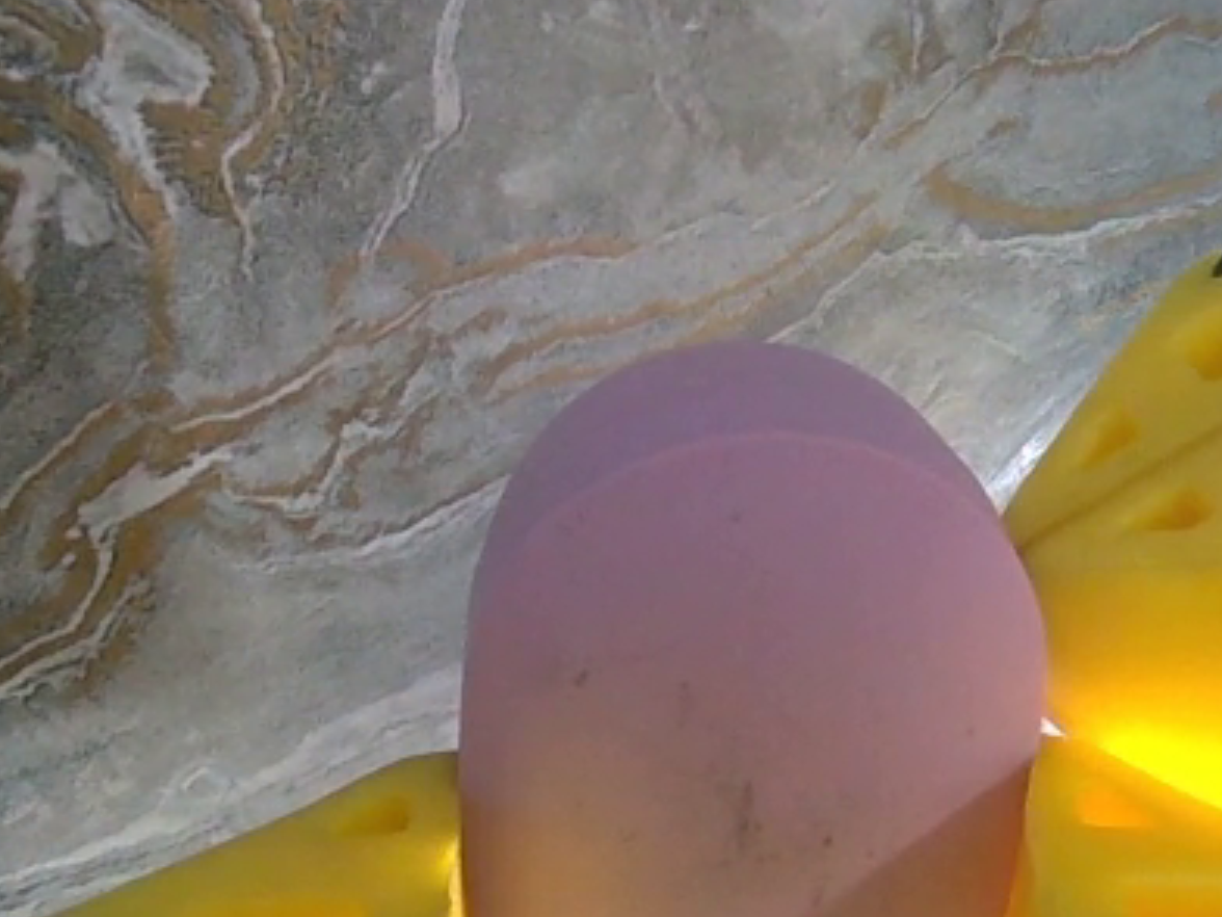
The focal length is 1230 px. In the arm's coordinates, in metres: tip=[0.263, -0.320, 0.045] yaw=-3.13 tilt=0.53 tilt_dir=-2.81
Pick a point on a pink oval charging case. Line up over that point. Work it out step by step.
Pink oval charging case: pixel (755, 712)
Where the gripper would land: (730, 830)
Offset right in the image ~ -0.004 m
Offset up in the image ~ 0.017 m
Image right, in the arm's axes = (cos(yaw), sin(yaw)) = (cos(-3.13), sin(-3.13)) = (-1.000, -0.012)
Image up, in the arm's axes = (-sin(yaw), cos(yaw)) = (0.012, -1.000)
Move = offset right * image right + offset up * image up = -0.004 * (-1.000, -0.012) + 0.017 * (0.012, -1.000) = (0.004, -0.017) m
Target = tip + move = (0.263, -0.320) + (0.004, -0.017) = (0.267, -0.337) m
Length of the move = sqrt(0.004**2 + (-0.017)**2) = 0.017 m
Lined up before moving (within 0.02 m)? 0.017 < 0.02, so yes
